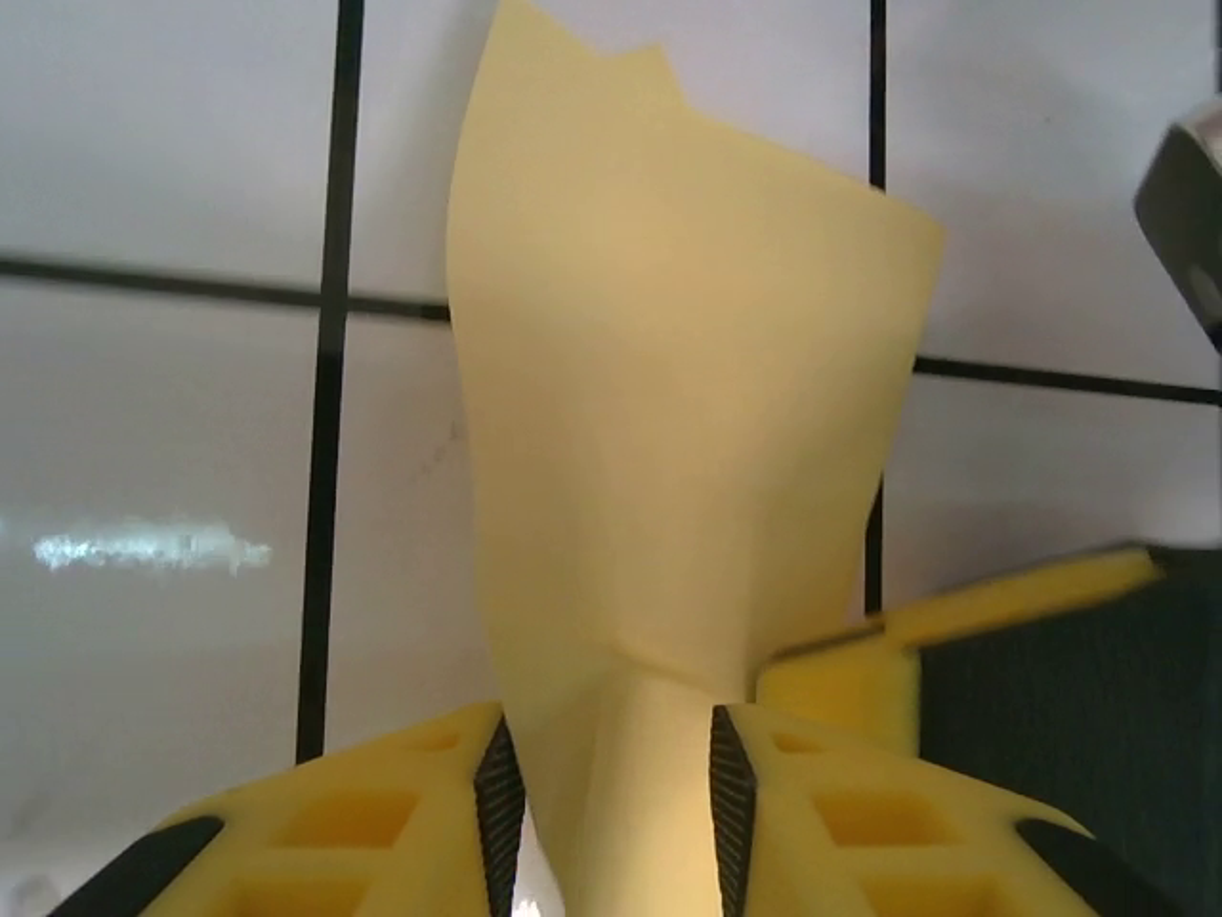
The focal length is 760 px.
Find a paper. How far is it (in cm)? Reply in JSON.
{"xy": [690, 306], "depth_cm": 13.4}
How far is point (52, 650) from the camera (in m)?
0.103
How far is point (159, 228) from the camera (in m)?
0.110
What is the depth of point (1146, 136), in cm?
17.3
